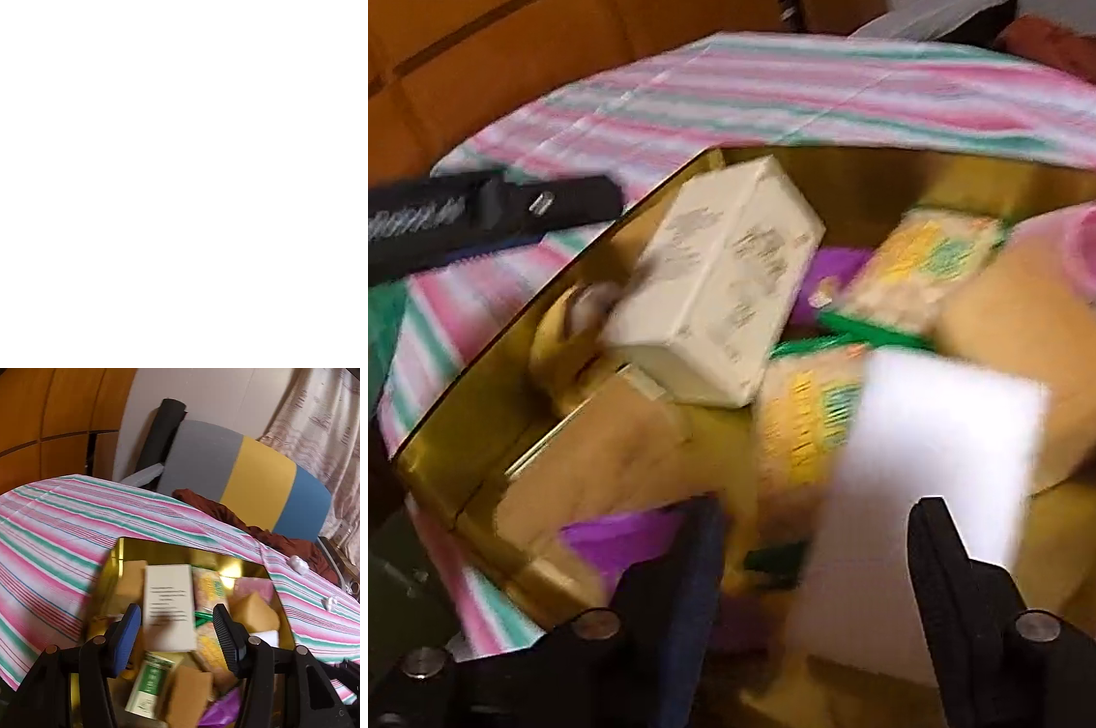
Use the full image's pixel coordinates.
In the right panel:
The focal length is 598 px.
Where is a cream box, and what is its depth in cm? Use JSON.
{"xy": [721, 280], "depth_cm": 23.2}
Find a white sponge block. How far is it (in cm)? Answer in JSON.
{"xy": [933, 453], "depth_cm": 16.7}
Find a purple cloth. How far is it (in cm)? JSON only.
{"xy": [614, 535], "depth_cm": 17.6}
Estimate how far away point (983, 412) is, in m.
0.169
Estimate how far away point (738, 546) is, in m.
0.217
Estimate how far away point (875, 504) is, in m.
0.165
